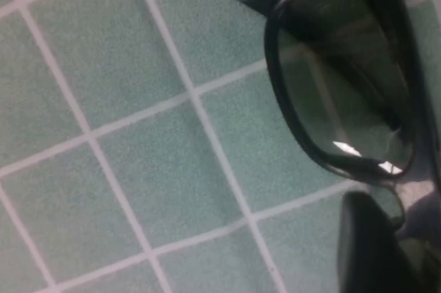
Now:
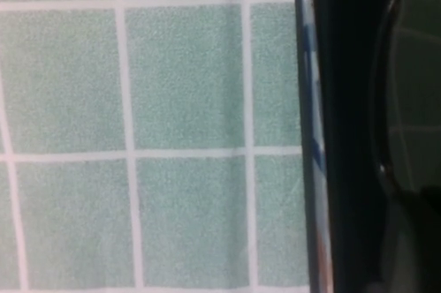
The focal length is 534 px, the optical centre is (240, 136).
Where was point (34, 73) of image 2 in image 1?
out of view
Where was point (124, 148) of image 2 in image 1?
out of view
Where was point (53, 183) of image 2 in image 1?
out of view
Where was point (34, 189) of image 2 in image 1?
out of view
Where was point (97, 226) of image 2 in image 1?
out of view
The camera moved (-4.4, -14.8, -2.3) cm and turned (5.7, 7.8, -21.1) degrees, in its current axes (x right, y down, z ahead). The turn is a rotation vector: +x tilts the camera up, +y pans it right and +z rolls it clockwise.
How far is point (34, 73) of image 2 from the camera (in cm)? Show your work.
Match in image 1: out of view, so can't triangulate
Depth ≈ 21.7 cm
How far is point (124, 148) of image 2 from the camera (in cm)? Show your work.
Match in image 1: out of view, so can't triangulate
Depth ≈ 21.6 cm
